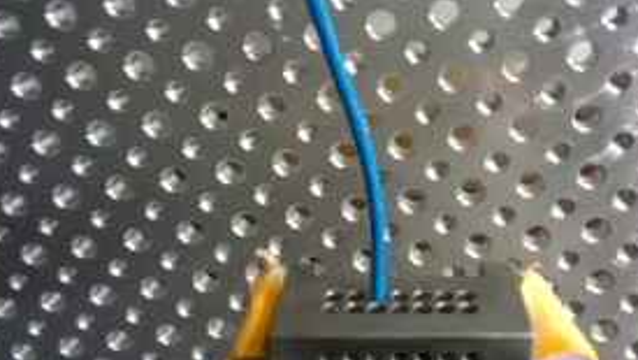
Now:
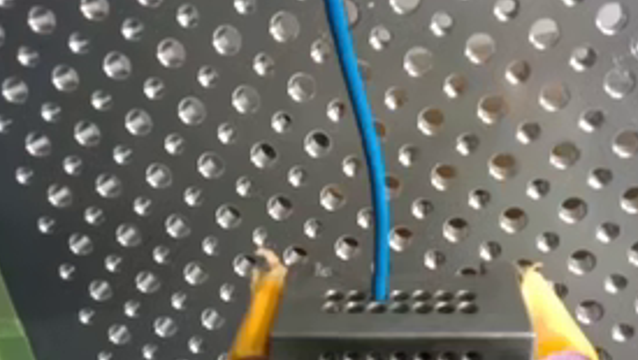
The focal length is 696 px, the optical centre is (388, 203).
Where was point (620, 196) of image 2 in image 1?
[583, 227]
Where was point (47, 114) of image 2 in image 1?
[5, 122]
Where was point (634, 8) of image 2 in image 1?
[604, 47]
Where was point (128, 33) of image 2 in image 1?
[95, 43]
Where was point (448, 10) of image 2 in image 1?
[424, 39]
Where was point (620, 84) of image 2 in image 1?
[588, 120]
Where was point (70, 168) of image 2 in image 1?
[28, 177]
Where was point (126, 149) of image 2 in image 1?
[88, 161]
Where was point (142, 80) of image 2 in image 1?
[108, 91]
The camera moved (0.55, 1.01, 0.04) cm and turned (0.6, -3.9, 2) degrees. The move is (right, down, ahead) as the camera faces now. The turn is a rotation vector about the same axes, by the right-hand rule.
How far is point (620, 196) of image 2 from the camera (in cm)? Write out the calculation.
In image 1: (583, 227)
Lens distortion: small
Without the rotation = (583, 227) rotated by (-0.6, 3.9, -2) degrees = (636, 227)
Parallax in y = 227 - 196 = 31 px
Pixels from centre = 227 - 203 = 24 px
Depth = (focal length × move down - pixels from centre × move ahead) / parallax = (696 × 1.01 - 24 × 0.04) / 31 = (702.96 - 0.96) / 31 = 702 / 31 = 22.6 cm
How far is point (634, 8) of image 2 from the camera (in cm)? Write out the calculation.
In image 1: (604, 47)
Lens distortion: small
Without the rotation = (604, 47) rotated by (-0.6, 3.9, -2) degrees = (651, 43)
Parallax in y = 43 - 8 = 35 px
Pixels from centre = 43 - 203 = -160 px
Depth = (focal length × move down - pixels from centre × move ahead) / parallax = (696 × 1.01 - (-160) × 0.04) / 35 = (702.96 - (-6.4)) / 35 = 709.36 / 35 = 20.3 cm
